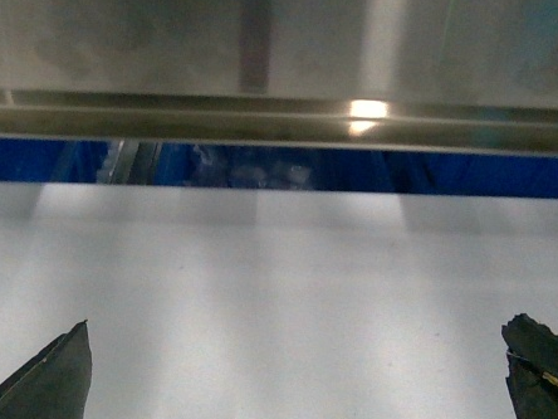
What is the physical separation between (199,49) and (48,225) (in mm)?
178

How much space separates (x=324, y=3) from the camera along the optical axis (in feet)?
0.77

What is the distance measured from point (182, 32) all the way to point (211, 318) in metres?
0.16

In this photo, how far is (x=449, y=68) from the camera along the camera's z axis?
0.26m

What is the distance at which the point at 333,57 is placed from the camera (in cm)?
25.2

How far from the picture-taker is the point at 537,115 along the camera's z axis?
28.4 centimetres

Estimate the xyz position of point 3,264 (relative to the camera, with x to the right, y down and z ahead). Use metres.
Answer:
(-0.179, 0.036, 0.319)

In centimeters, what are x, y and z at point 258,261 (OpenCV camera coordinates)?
(-1.4, 3.4, 33.5)

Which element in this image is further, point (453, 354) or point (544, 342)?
point (453, 354)

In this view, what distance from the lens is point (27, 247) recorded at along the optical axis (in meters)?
0.33

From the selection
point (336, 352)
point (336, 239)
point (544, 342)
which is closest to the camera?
point (544, 342)

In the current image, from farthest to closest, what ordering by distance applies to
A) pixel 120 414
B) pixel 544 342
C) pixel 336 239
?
1. pixel 336 239
2. pixel 120 414
3. pixel 544 342

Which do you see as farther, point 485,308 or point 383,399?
point 485,308

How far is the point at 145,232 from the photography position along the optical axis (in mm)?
345

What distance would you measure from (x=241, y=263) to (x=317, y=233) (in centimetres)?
5.8

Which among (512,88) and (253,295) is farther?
(253,295)

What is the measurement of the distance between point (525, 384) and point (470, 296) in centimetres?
24.8

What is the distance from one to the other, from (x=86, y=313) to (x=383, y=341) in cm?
18.0

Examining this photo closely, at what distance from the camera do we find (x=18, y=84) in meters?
0.26

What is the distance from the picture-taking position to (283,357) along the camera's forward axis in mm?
291

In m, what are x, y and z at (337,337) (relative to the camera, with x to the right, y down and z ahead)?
(0.034, 0.077, 0.302)

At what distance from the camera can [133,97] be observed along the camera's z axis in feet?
0.88

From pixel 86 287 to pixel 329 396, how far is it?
163mm
